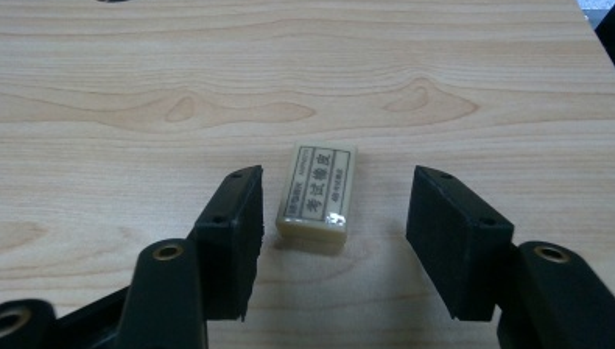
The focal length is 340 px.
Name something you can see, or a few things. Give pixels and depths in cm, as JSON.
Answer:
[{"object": "small cream eraser", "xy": [318, 193], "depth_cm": 10.8}]

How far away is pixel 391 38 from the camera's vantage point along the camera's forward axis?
6.49 inches

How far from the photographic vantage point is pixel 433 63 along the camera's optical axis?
6.07 inches

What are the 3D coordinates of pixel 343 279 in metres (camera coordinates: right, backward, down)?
(0.011, -0.106, 0.033)

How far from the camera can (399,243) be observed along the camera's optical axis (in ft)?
0.366

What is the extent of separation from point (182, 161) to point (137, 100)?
1.73 inches

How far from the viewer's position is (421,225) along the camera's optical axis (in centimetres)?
8.9

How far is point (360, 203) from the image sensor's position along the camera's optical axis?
0.393ft

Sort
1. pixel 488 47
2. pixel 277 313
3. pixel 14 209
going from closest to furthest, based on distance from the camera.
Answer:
pixel 277 313, pixel 14 209, pixel 488 47

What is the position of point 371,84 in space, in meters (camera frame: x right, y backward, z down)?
(0.028, -0.149, -0.039)

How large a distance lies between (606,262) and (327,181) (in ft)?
0.295

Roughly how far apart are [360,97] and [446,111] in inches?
1.39

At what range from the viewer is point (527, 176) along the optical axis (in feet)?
0.400

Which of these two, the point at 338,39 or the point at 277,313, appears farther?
the point at 338,39

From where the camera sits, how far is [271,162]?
13.1 centimetres

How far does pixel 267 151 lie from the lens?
0.133 metres

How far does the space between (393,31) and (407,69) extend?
0.027m

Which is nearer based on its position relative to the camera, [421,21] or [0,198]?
[0,198]
